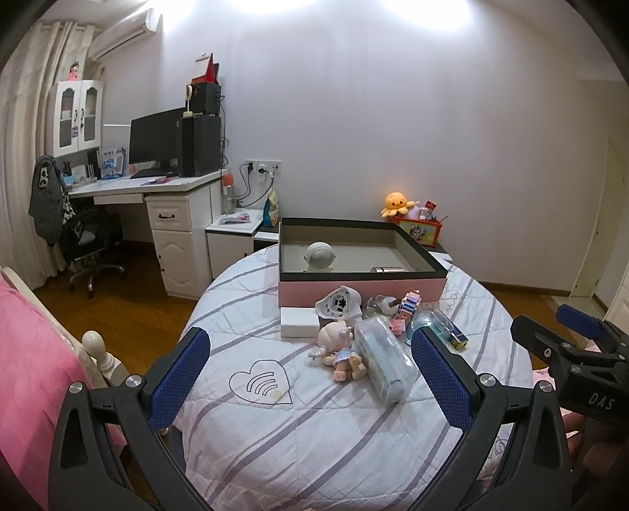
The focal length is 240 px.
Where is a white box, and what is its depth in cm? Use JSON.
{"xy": [300, 322], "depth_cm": 30.2}
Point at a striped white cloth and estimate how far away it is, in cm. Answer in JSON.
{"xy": [274, 435], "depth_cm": 17.9}
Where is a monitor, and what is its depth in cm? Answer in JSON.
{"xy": [153, 133], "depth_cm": 128.2}
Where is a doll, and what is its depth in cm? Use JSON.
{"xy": [335, 337], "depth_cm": 26.9}
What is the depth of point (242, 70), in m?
1.209
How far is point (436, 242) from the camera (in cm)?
145.6
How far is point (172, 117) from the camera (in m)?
1.231
